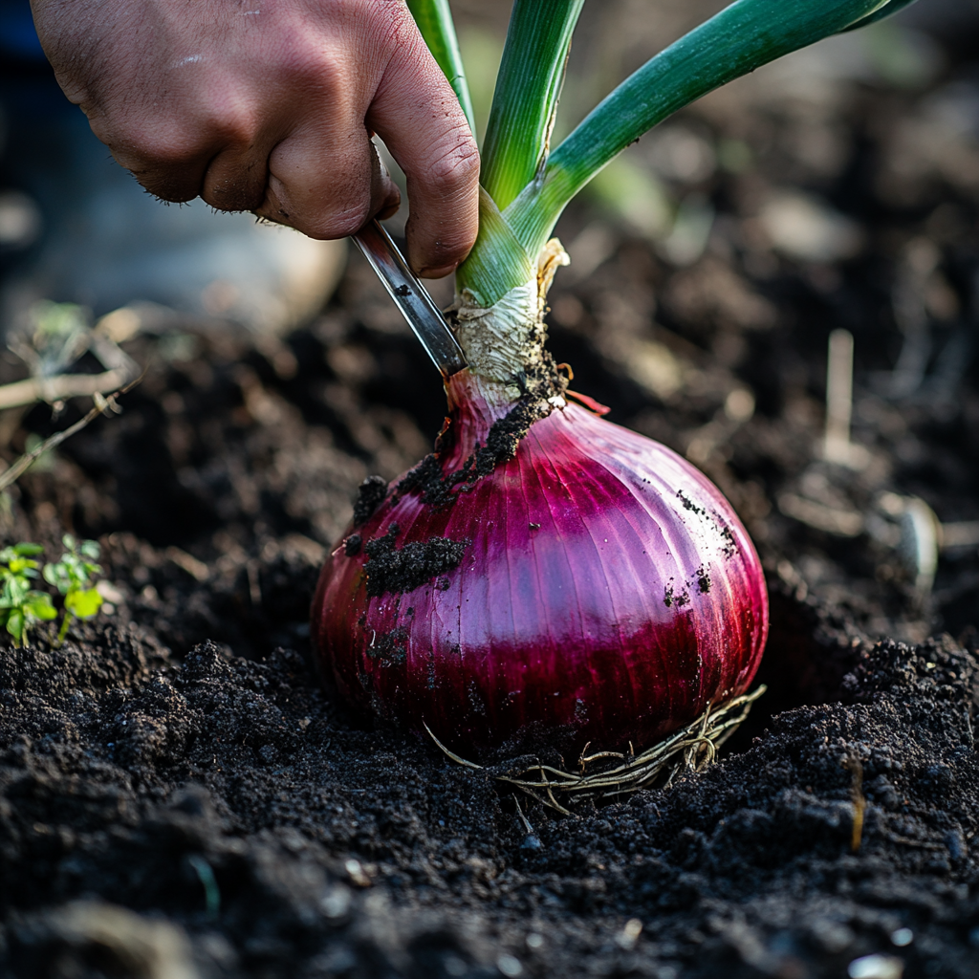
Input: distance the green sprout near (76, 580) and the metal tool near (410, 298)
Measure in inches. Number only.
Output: 4.0
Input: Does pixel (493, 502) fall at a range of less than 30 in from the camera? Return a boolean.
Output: True
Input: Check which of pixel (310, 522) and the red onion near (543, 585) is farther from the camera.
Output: pixel (310, 522)
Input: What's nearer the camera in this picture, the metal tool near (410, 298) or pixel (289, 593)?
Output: metal tool near (410, 298)
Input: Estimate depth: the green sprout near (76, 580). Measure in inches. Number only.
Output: 12.3
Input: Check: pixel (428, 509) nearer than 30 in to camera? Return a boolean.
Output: True
